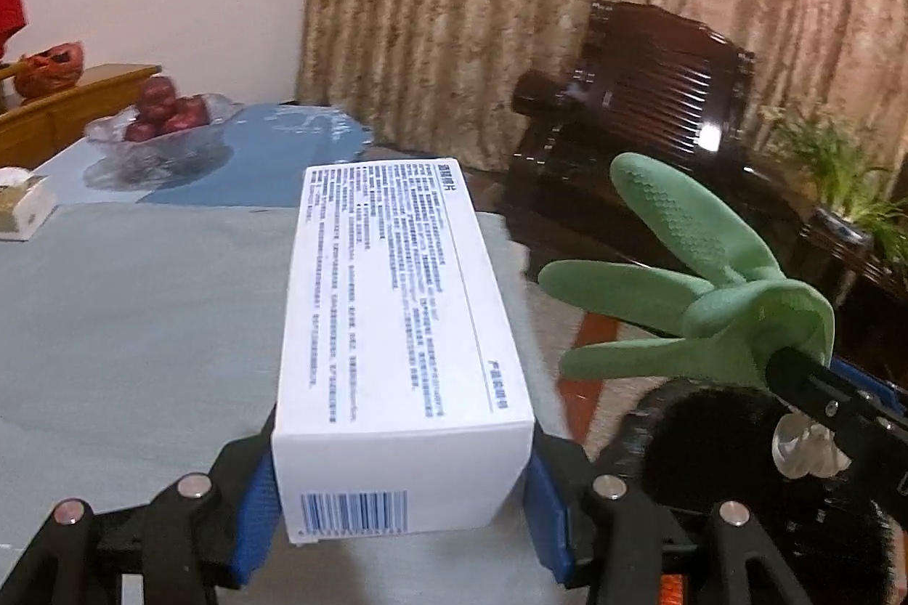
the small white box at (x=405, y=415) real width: 2.1 in
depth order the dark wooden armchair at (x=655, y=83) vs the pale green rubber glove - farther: the dark wooden armchair
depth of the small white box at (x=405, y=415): 3.5 in
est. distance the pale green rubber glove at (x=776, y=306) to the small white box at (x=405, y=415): 5.3 in
